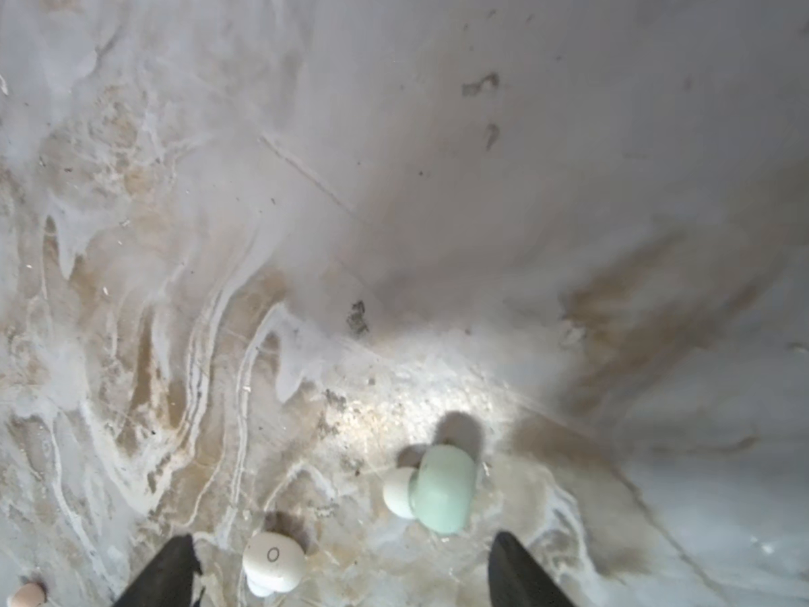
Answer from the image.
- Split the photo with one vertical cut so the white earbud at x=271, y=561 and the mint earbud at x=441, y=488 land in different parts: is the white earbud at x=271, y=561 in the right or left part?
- left
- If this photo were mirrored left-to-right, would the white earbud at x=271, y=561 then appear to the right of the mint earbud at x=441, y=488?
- yes
